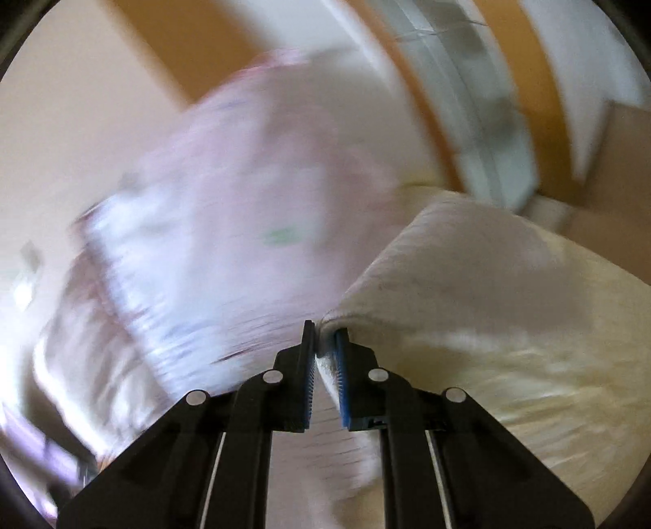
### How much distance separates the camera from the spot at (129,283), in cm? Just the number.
29.1

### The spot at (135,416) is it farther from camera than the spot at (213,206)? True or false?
True

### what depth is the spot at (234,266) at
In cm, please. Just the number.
25.4

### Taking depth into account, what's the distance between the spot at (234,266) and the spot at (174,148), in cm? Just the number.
19.7

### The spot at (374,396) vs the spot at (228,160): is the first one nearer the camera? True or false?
True

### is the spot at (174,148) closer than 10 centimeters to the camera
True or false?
False

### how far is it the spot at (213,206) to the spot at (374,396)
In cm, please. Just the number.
25.1

